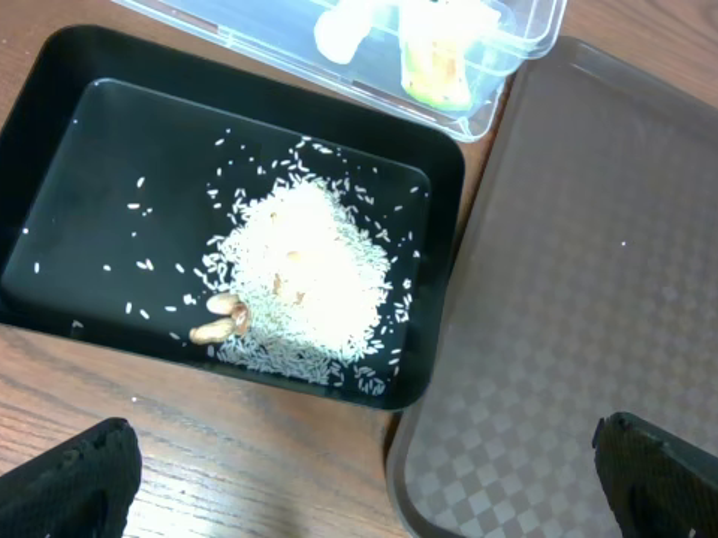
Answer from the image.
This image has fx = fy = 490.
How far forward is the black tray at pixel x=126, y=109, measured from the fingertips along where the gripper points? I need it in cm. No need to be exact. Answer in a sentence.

Along where the gripper points, the separation between its tips and the black tray at pixel x=126, y=109 is 27 cm.

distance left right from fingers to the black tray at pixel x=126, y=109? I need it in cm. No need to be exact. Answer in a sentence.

The lateral shift required before the jaws line up with the black tray at pixel x=126, y=109 is 16 cm to the left.

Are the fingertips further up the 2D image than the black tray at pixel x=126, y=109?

No.

